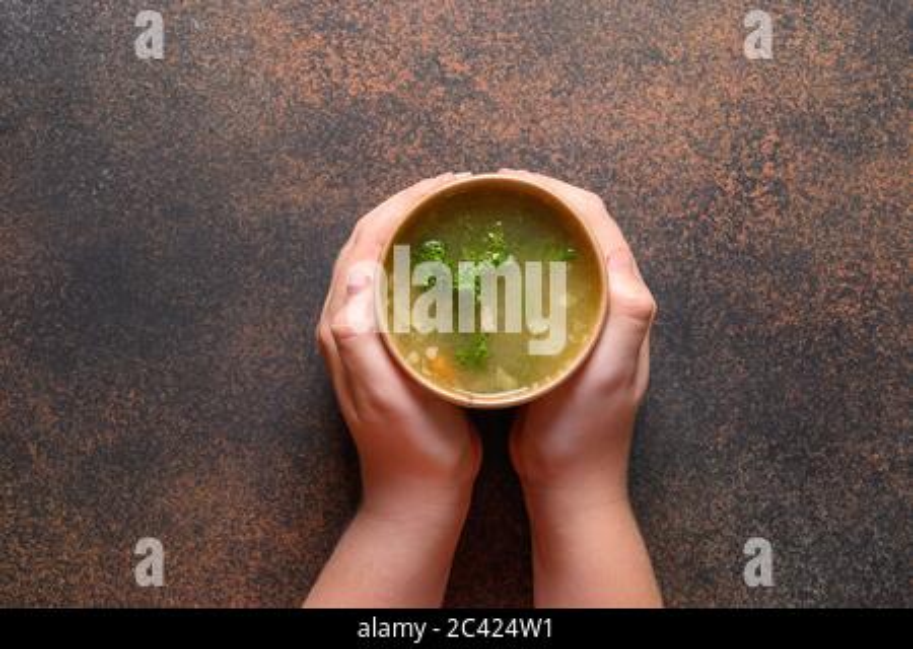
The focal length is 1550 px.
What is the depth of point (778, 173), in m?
0.857
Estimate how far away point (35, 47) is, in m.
0.864
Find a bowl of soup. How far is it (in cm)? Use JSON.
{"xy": [492, 291], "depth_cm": 73.8}
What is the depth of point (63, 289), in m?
0.857
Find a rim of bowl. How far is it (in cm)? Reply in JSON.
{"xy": [522, 392], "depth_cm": 72.5}
